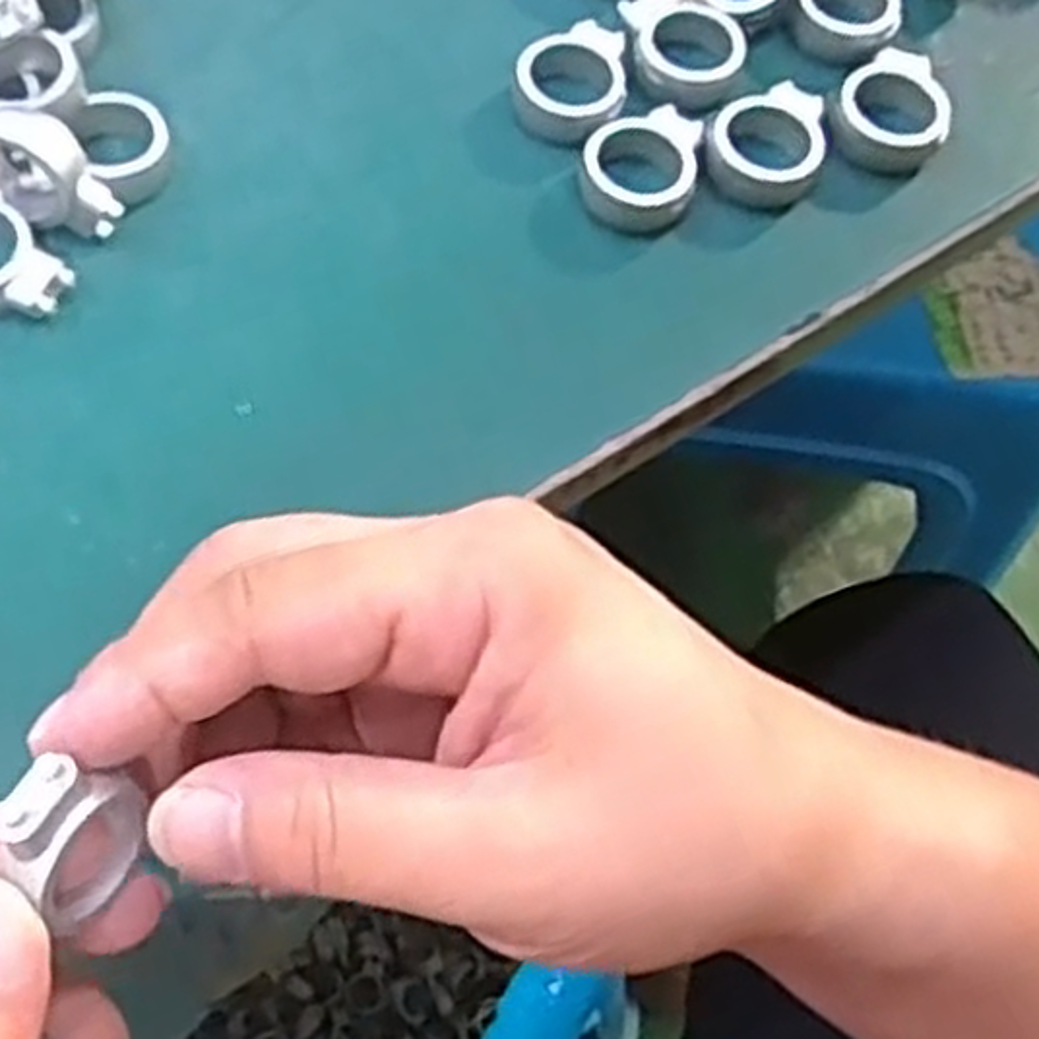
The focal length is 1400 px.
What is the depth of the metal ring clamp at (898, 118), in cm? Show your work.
Edge pixels: (890, 47), (890, 175)
Physical size ≈ 3.0 cm
Apparent size = 175 - 47 = 128 px
Distance = focal length * physical size / apparent size = 1400 * 3.0 / 128 = 32.8 cm
